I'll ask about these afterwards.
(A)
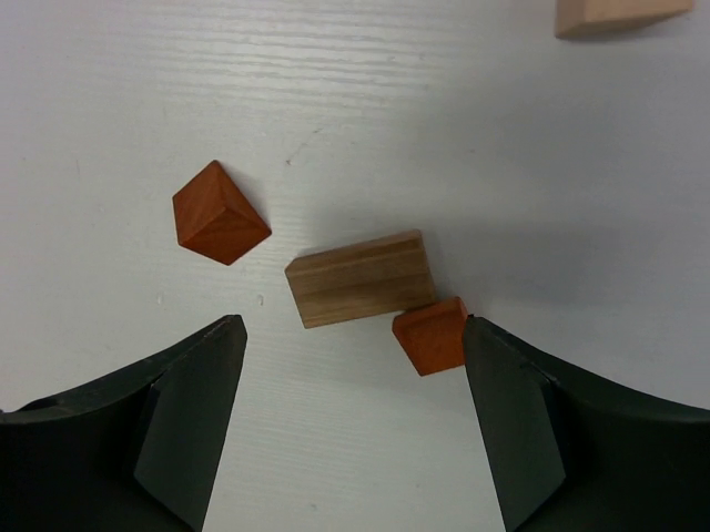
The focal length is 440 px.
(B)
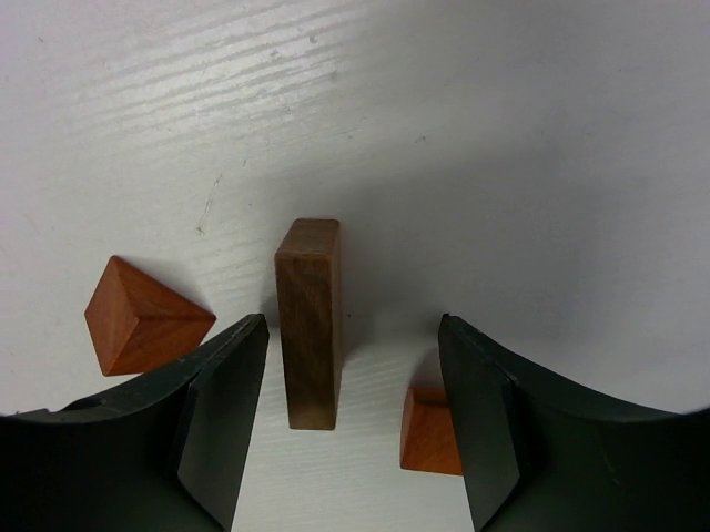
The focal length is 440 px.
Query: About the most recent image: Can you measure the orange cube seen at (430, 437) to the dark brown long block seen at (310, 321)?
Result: ~6.3 centimetres
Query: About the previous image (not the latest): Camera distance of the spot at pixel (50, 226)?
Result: Somewhere near 21.3 centimetres.
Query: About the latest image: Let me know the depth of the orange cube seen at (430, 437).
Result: Roughly 14.6 centimetres from the viewpoint.
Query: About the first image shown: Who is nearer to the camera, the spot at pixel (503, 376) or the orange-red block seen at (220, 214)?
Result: That would be the spot at pixel (503, 376).
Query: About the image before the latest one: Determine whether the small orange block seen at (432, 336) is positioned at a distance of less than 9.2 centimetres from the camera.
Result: no
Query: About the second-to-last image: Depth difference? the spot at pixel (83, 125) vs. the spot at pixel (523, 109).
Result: It's 2.9 centimetres farther away.
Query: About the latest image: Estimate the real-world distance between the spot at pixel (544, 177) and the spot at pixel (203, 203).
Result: Roughly 10.3 centimetres.
